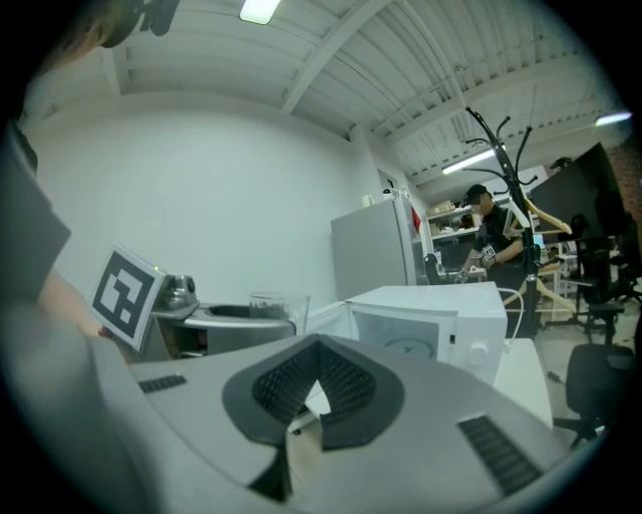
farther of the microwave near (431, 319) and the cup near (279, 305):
microwave
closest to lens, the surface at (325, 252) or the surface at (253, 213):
surface at (253, 213)
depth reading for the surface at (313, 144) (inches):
50.6
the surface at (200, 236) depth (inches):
27.4
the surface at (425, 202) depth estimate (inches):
123.4
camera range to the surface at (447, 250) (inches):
89.0
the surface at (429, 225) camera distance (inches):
103.9
